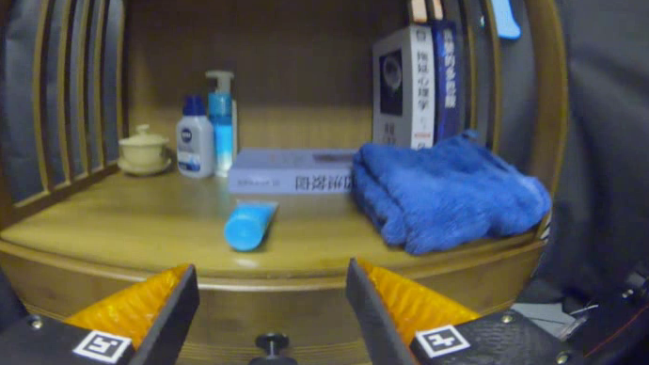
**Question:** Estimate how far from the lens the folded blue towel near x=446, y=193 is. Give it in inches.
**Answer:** approximately 9.2in

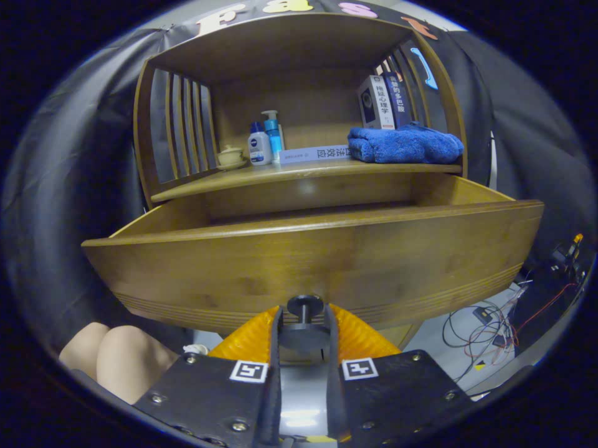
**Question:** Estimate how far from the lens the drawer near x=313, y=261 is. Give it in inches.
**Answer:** approximately 5.1in

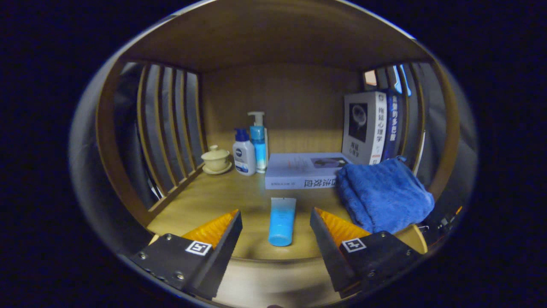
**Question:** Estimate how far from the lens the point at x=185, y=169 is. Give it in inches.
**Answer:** approximately 12.1in

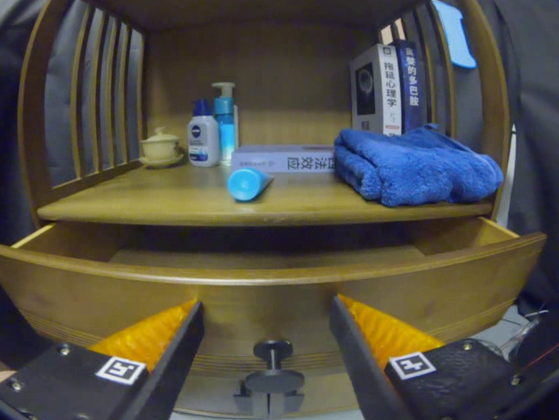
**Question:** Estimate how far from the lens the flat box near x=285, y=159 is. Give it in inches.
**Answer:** approximately 15.3in

